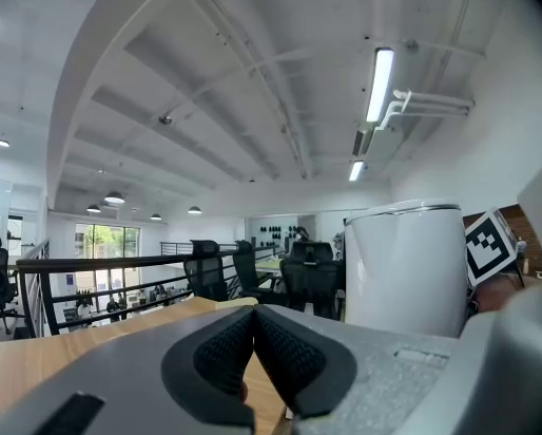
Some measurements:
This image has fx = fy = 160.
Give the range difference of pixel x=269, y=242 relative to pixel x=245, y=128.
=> Around 2.67 m
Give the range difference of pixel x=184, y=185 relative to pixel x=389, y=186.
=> Around 0.81 m
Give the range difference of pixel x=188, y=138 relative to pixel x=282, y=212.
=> Around -2.26 m
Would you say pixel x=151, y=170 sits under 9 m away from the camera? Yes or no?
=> Yes
